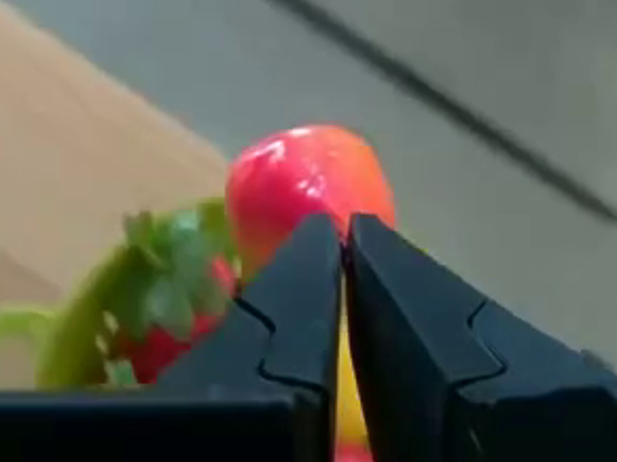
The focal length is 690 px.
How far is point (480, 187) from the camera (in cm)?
174.0
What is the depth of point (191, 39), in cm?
165.1
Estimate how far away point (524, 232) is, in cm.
172.0
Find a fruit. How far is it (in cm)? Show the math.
Position in the image: (308, 172)
Opposite edges: (230, 216), (378, 164)
Size in the image = √((378 − 230)² + (216 − 164)²) = 157 px
Actual size ≈ 3.1 cm
Depth = focal length × actual size ÷ size in the image = 690 × 3.1 ÷ 157 = 13.6 cm
